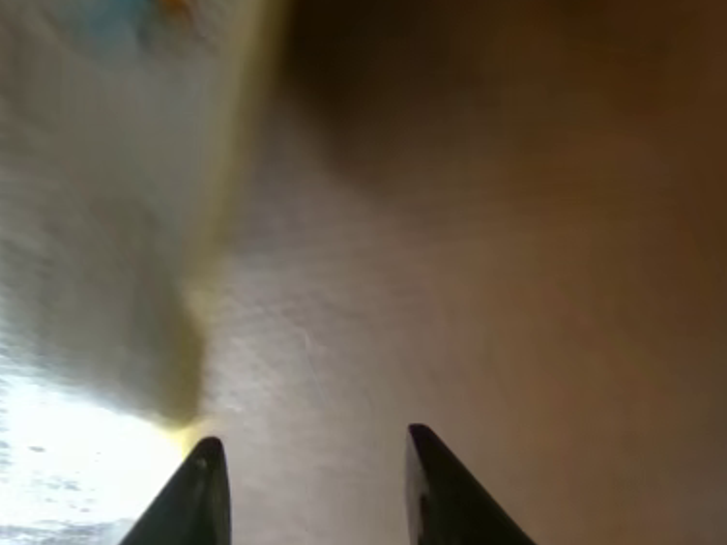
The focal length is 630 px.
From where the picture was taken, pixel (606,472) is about 6.9 in away.
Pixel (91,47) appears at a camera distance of 4.1 in.
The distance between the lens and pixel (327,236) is 5.1 in.
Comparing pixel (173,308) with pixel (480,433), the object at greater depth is pixel (480,433).
